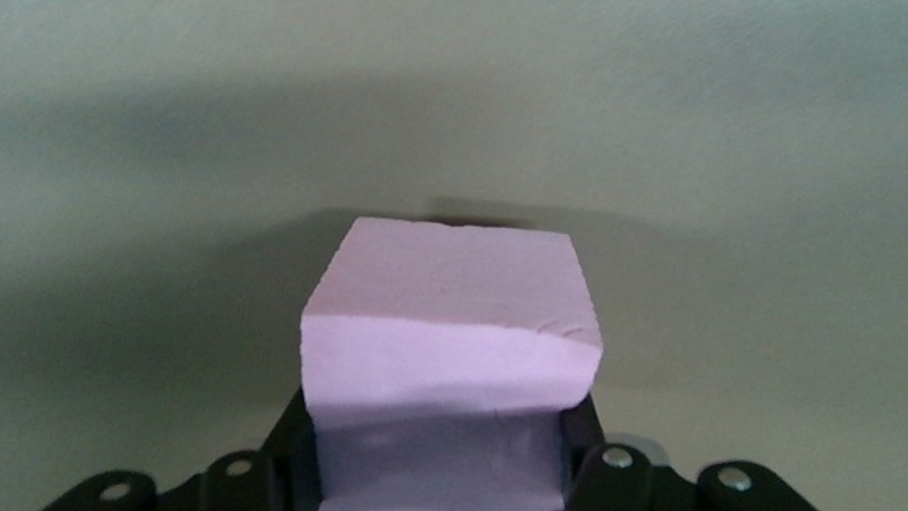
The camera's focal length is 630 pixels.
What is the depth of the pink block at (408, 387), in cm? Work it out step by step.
Actual size ≈ 5.7 cm
Edges: (303, 382), (583, 397)
Apparent size = √((583 - 303)² + (397 - 382)²) = 280 px
Depth = focal length × actual size / apparent size = 630 × 5.7 / 280 = 12.8 cm
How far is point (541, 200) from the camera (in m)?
0.215
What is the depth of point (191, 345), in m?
0.228
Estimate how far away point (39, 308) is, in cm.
22.7
